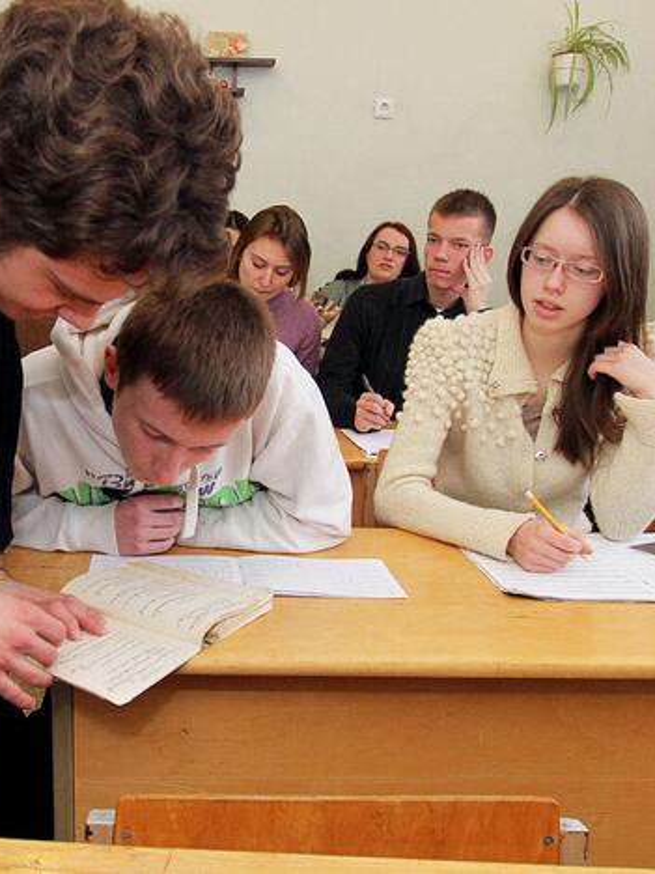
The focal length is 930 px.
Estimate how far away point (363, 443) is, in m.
2.384
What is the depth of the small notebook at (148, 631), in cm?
100.9
